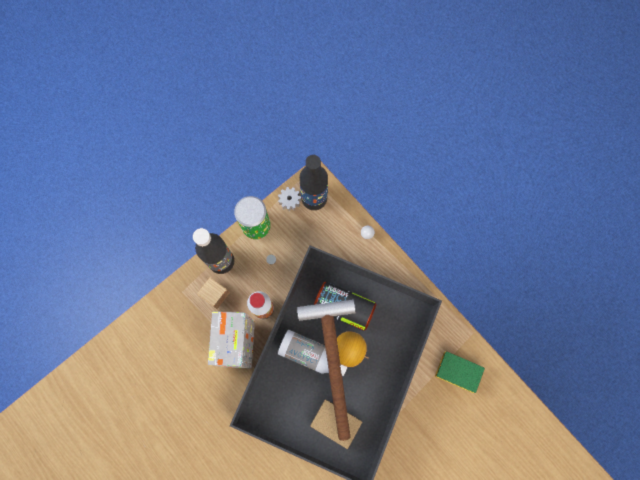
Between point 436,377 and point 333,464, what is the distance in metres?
0.282

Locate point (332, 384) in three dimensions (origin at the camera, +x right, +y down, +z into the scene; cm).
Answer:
(2.5, 28.5, 118.5)

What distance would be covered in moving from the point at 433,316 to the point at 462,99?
144.4 centimetres

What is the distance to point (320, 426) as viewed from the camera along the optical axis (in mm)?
1230

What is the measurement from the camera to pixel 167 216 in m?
2.330

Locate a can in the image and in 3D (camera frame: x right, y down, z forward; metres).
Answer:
(343, 294), at (0.049, 0.114, 1.259)

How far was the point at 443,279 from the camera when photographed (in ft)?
7.454

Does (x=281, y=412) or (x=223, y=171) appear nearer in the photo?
(x=281, y=412)

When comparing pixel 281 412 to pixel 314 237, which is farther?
pixel 314 237

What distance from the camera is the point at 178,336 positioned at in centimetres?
130.3

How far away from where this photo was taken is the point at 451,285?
7.436 ft

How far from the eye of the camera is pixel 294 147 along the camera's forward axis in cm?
239.6

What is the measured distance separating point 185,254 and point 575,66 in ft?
5.764

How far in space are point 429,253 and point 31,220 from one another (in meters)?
1.542

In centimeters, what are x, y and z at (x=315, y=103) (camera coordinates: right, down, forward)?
(-1.8, -55.5, 244.0)

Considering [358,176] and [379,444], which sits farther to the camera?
[358,176]

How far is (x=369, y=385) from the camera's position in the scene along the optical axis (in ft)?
4.184

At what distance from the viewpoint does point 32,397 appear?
1.274 metres
